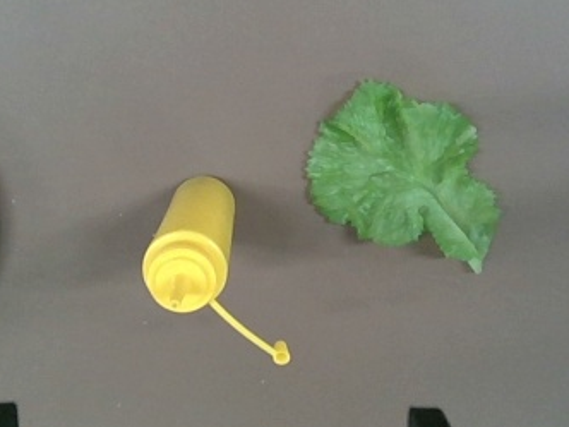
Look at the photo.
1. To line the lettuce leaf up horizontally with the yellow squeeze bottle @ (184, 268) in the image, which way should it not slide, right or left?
right
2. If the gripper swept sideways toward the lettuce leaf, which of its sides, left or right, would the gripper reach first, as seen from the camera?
left
